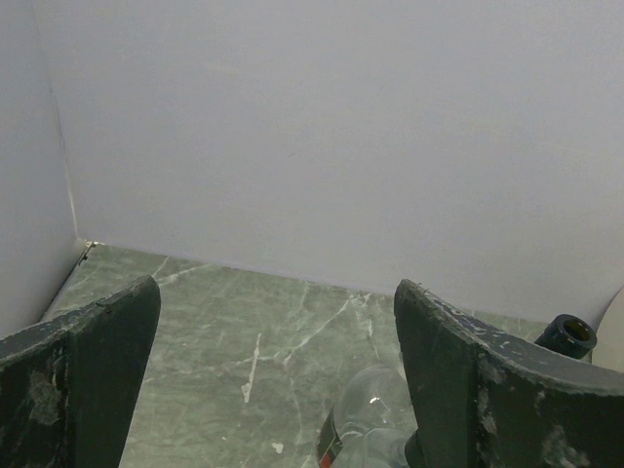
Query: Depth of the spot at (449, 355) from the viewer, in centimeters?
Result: About 10.1 cm.
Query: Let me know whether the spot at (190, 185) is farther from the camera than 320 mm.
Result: Yes.
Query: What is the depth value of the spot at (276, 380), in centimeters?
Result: About 54.1 cm.
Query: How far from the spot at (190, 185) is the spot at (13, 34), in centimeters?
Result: About 26.3 cm.
